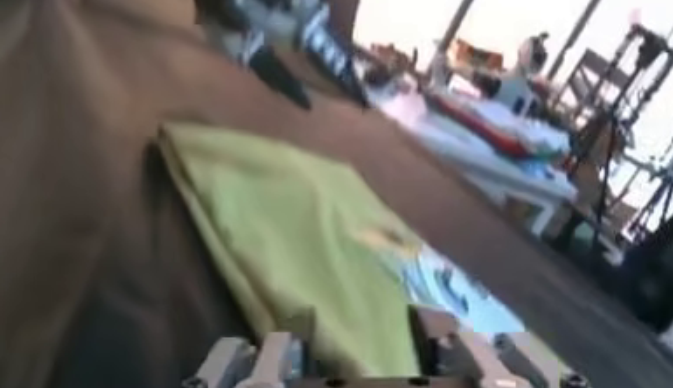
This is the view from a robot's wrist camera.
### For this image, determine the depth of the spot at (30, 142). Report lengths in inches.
Around 15.4 in.

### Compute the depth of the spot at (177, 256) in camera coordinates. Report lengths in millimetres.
It's 345 mm away.

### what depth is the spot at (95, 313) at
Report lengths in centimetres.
Roughly 26.9 cm from the viewpoint.

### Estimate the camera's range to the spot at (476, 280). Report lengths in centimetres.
Looks like 54.9 cm.

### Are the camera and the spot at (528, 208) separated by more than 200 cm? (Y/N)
N

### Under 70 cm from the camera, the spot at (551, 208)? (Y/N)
N

